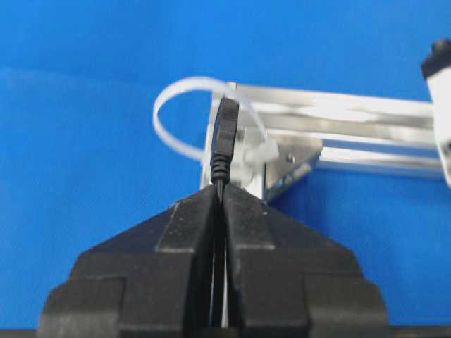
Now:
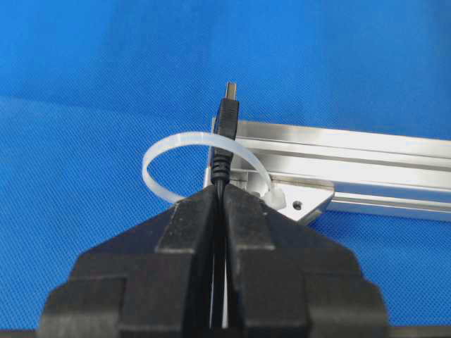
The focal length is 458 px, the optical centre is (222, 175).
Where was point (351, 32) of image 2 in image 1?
[339, 11]
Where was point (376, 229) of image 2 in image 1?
[362, 184]
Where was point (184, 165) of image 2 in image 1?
[185, 128]
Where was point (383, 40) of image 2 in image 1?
[370, 18]
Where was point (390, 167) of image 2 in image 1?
[373, 125]
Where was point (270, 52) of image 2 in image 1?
[265, 29]
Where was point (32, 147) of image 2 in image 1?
[45, 113]
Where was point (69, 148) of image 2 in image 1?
[79, 114]
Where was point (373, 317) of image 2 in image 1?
on the gripper
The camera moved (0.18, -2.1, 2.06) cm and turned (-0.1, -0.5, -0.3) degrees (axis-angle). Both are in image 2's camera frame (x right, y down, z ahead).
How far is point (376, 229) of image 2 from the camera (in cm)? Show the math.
Same point in image 1: (362, 184)
Lens distortion: small
Without the rotation = (362, 184) rotated by (0.1, 0.5, 0.3) degrees = (366, 184)
Shift in y = 184 - 229 = -45 px
Pixels from centre = 184 - 175 = 9 px
Depth = (focal length * move down - pixels from centre * move ahead) / shift = (458 * (-2.1) - 9 * 2.06) / (-45) = (-961.8 - 18.54) / (-45) = -980.34 / (-45) = 21.8 cm
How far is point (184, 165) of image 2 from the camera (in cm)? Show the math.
Same point in image 1: (185, 128)
Lens distortion: small
Without the rotation = (185, 128) rotated by (0.1, 0.5, 0.3) degrees = (189, 127)
Shift in y = 127 - 165 = -38 px
Pixels from centre = 127 - 175 = -48 px
Depth = (focal length * move down - pixels from centre * move ahead) / shift = (458 * (-2.1) - (-48) * 2.06) / (-38) = (-961.8 - (-98.88)) / (-38) = -862.92 / (-38) = 22.7 cm
